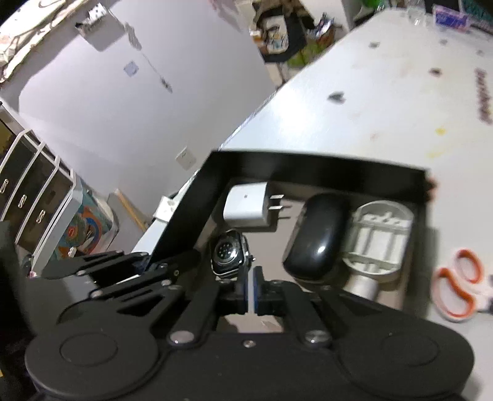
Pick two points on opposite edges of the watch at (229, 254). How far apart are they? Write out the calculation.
Real span ≈ 4.1 cm
Edges: (211, 263), (248, 245)
Span in the image = √((248 − 211)² + (263 − 245)²) = 41 px
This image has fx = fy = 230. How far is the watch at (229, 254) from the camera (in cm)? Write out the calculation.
Distance from the camera = focal length × real span ÷ span in the image = 230 × 4.1 ÷ 41 = 23.0 cm
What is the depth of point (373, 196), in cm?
17.8
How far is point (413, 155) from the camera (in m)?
0.208
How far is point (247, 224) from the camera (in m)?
0.232
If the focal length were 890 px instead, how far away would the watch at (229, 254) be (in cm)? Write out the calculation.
Distance from the camera = focal length × real span ÷ span in the image = 890 × 4.1 ÷ 41 = 89.0 cm
